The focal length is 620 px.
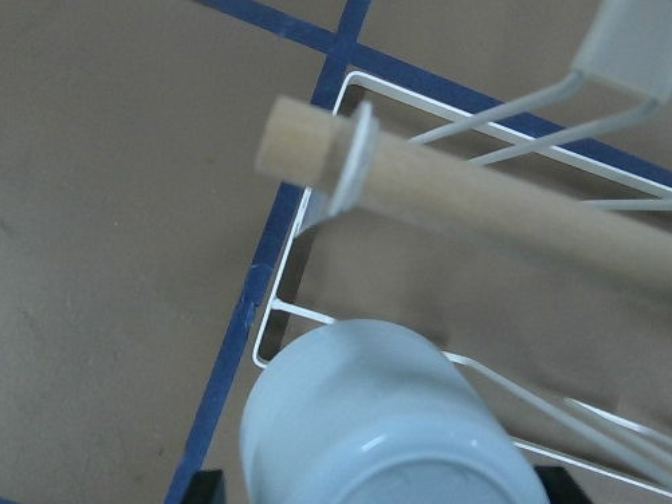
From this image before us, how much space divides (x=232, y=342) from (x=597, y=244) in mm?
192

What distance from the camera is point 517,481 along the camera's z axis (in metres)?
0.119

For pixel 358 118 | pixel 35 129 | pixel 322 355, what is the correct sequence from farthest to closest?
pixel 35 129
pixel 322 355
pixel 358 118

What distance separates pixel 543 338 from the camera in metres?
0.282

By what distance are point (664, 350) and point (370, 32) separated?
0.645 feet

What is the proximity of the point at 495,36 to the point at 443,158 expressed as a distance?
0.667 ft

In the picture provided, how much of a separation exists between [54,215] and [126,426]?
96 mm

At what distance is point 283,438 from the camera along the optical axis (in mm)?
144

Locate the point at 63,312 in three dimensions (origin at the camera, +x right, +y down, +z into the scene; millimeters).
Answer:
(-116, 26, 264)

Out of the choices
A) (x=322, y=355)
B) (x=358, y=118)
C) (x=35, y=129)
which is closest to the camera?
(x=358, y=118)

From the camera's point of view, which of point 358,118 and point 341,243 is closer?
point 358,118

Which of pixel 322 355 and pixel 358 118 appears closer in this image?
pixel 358 118

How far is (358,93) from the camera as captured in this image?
0.274 metres

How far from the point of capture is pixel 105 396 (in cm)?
26.5

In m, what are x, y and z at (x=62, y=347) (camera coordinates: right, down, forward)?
(-0.117, 0.041, 0.264)

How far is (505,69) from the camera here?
0.283m

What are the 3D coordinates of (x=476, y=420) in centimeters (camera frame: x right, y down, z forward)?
(2.8, 3.4, 12.4)

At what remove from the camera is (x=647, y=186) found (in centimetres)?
28.6

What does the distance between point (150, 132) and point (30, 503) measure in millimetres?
167

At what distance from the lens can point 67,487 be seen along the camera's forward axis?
10.36 inches

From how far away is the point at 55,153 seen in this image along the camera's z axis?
26.5cm

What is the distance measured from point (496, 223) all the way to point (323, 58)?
192mm

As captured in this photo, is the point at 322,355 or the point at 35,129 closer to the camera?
the point at 322,355
